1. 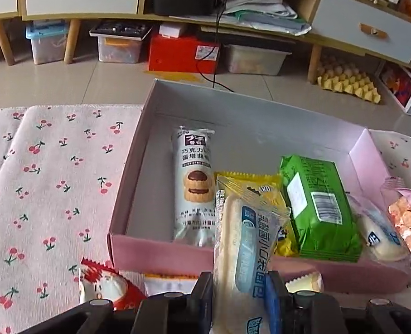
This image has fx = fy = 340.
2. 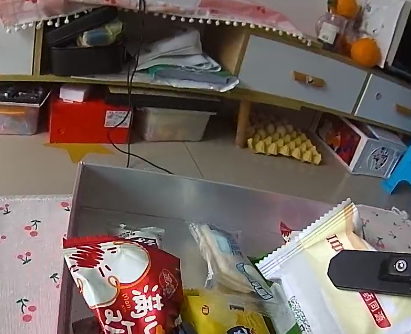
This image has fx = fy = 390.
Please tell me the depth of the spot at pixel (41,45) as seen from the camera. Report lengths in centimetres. 86.6
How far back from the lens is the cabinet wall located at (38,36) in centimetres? 84.9
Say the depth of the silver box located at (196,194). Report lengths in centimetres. 33.1
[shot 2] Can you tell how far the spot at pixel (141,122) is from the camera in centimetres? 112.6
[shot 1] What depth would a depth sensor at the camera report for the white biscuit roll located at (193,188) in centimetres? 25.9
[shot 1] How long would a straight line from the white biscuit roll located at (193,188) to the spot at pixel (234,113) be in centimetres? 13.2
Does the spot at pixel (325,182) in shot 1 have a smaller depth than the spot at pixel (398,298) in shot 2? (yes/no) No.
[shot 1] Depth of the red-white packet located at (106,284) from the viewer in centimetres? 20.0
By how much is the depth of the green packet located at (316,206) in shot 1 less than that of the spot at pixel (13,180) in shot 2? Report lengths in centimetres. 58.5
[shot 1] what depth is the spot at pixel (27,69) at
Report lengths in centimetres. 99.1
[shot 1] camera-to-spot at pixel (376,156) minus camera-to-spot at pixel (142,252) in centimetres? 12.1
